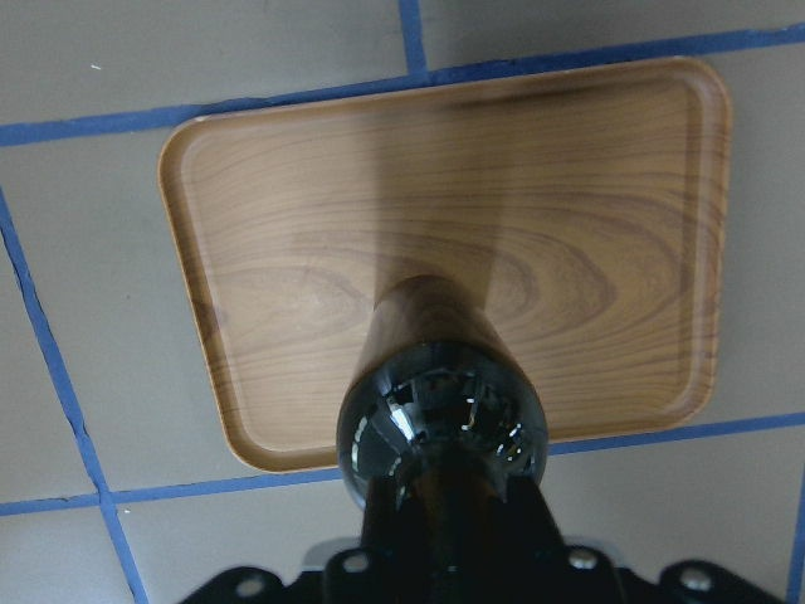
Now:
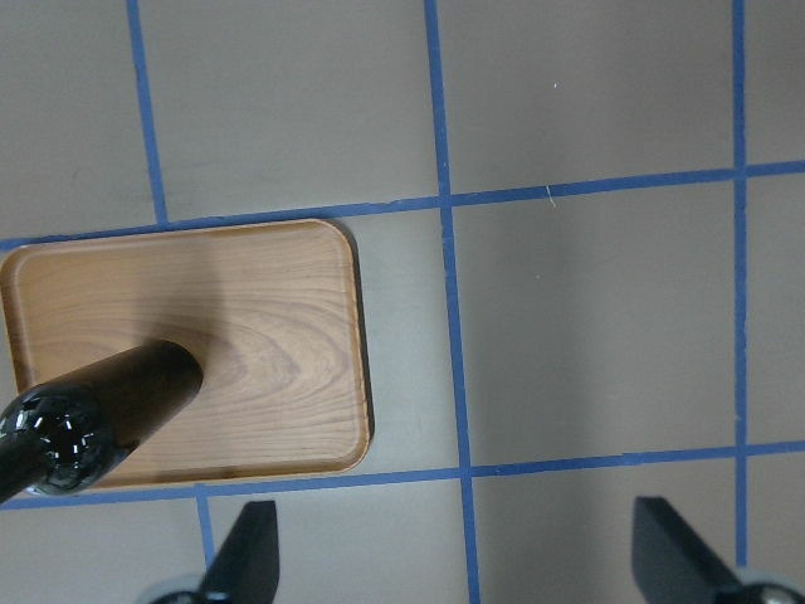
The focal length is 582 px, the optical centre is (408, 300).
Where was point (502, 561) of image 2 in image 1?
out of view
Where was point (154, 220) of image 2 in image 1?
[404, 69]
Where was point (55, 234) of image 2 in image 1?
[245, 97]
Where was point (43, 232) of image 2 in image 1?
[224, 94]
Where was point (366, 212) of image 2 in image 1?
[747, 44]
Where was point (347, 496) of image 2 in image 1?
[659, 454]
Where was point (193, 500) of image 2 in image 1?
hidden
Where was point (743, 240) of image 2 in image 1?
out of view
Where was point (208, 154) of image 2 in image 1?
out of view
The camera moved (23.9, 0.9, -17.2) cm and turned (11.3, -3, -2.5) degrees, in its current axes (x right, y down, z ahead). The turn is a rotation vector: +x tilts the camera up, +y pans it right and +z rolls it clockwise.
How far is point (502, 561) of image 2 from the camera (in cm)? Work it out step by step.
In image 1: out of view, so can't triangulate
Depth ≈ 53.3 cm
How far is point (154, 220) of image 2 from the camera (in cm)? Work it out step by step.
In image 1: (404, 69)
Lens distortion: small
Without the rotation = (404, 69) rotated by (-11.3, 3, 2.5) degrees = (441, 194)
Disparity in x = 441 − 154 = 287 px
Pixels from centre = 441 − 408 = 33 px
Depth = (focal length × move right − pixels from centre × move ahead) ÷ disparity = (582 × 23.9 − 33 × (-17.2)) ÷ 287 = (13909.8 − (-567.6)) ÷ 287 = 14477.4 ÷ 287 = 50.4 cm
